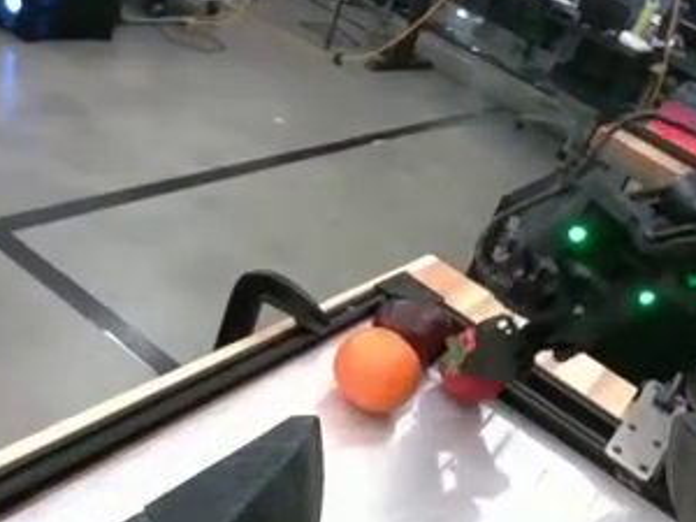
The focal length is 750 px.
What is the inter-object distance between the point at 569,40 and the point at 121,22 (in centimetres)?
255.7

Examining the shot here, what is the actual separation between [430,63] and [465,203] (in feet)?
6.802

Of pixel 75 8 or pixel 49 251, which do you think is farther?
pixel 75 8

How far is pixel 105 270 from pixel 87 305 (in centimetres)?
18.2

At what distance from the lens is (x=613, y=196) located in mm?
539

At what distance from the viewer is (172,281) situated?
2.232 metres

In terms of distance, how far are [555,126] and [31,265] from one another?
3614 mm

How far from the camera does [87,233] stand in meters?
2.305

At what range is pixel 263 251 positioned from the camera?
8.332 feet

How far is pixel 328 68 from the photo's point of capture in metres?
4.485

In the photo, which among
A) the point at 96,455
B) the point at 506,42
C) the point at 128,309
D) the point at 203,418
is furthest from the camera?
the point at 506,42

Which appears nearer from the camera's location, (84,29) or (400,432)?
(400,432)

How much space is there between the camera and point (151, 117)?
3.138m

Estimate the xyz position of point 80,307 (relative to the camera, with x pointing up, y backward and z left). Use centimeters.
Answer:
(-12.3, -199.7, 67.8)

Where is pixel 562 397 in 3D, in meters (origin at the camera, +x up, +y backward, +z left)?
(-0.144, -0.767, -0.227)

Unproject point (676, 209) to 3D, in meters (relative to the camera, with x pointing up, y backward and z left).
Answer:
(0.039, -0.549, -0.248)

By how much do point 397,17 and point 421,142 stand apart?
1.540 metres

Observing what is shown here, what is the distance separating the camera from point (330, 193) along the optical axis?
121.43 inches

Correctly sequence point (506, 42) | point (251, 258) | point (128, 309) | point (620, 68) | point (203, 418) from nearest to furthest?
point (203, 418) < point (128, 309) < point (251, 258) < point (620, 68) < point (506, 42)

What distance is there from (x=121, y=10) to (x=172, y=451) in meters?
3.551

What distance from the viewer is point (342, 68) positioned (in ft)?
15.025

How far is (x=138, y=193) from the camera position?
2601 mm

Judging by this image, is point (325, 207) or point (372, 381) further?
point (325, 207)
